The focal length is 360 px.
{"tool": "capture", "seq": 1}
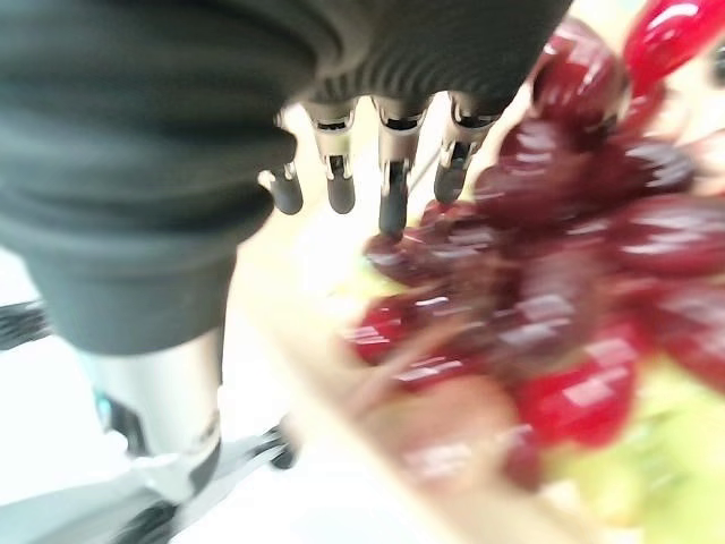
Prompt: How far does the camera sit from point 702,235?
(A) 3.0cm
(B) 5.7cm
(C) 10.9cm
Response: C

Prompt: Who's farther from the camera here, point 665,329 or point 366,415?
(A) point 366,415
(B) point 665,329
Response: A

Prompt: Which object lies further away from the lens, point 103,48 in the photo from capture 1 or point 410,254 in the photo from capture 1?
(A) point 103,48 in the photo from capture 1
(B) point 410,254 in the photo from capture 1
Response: B

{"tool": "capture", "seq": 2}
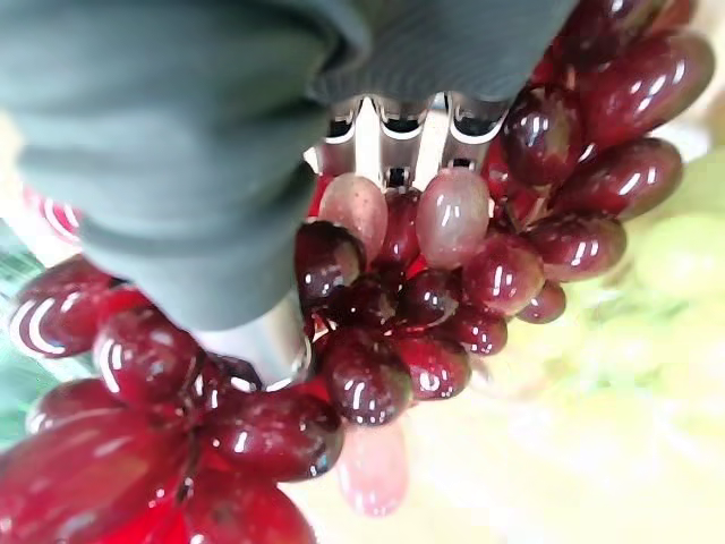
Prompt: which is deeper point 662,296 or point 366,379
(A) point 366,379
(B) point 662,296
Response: B

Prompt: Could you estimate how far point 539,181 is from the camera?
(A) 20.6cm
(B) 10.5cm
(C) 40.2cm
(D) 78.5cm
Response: B

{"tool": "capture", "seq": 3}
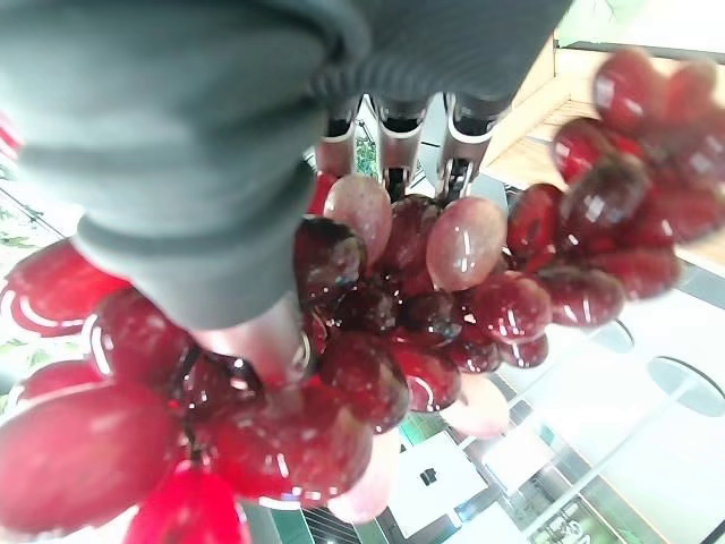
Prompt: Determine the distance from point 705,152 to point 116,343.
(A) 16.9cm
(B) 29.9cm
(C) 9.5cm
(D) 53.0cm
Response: A

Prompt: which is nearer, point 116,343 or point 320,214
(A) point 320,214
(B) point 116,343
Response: B

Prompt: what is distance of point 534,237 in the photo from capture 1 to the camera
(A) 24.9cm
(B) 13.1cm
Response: B

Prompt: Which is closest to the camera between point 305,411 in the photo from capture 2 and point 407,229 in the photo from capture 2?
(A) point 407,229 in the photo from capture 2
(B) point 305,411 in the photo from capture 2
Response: B

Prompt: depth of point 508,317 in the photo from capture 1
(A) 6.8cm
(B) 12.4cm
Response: B

